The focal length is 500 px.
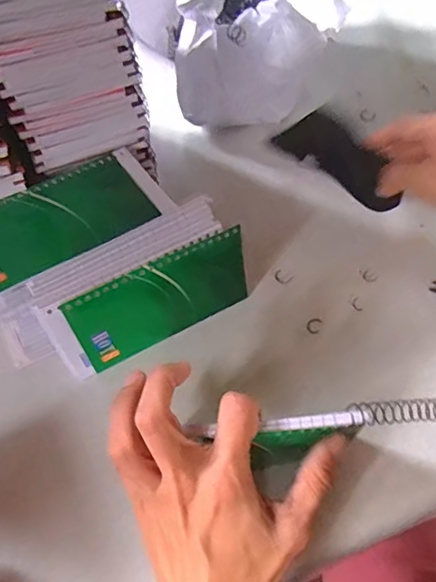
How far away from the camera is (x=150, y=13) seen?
1.729 ft

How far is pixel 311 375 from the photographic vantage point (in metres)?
0.371

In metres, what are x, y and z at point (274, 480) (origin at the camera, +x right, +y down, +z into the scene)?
(0.038, 0.127, 0.333)

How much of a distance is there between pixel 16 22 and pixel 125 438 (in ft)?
0.789

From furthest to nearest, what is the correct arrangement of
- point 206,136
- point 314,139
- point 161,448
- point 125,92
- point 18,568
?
point 206,136
point 314,139
point 125,92
point 18,568
point 161,448

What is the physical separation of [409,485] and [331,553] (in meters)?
0.067

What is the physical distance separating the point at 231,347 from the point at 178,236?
0.096 m

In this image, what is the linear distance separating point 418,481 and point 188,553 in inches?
6.43

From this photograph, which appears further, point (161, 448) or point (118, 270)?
point (118, 270)

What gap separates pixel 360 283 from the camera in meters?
0.407

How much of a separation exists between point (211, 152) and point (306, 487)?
1.108 ft

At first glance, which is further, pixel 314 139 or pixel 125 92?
pixel 314 139

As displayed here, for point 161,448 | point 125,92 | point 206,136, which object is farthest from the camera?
point 206,136

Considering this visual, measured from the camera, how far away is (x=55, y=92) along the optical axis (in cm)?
34.0

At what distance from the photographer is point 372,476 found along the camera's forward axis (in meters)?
0.326

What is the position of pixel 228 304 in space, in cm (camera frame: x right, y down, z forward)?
(0.8, 1.1, 39.6)

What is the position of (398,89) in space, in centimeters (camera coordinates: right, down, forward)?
(19.3, -21.5, 53.5)

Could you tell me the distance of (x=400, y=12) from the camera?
61.7cm

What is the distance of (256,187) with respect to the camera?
46.8 cm

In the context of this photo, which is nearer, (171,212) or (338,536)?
(338,536)

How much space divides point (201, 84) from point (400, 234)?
22.2cm

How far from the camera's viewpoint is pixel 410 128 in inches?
13.63

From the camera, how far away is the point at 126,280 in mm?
331
